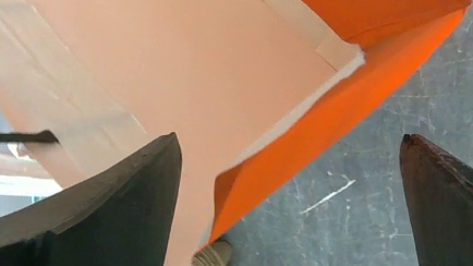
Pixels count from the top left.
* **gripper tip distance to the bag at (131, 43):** 0.139 meters.
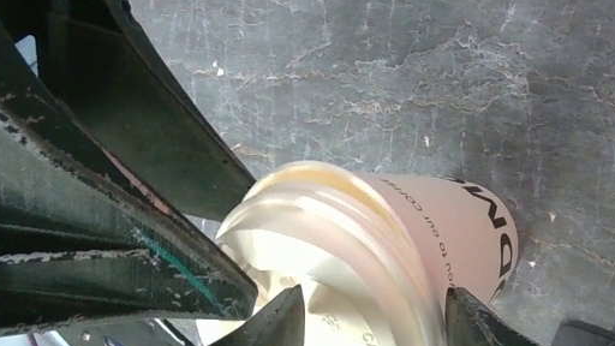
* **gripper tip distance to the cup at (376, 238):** 0.020 meters.
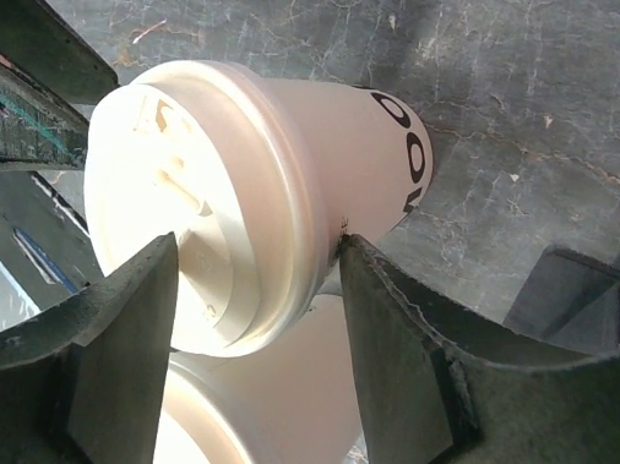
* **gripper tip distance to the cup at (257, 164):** 0.033 meters.
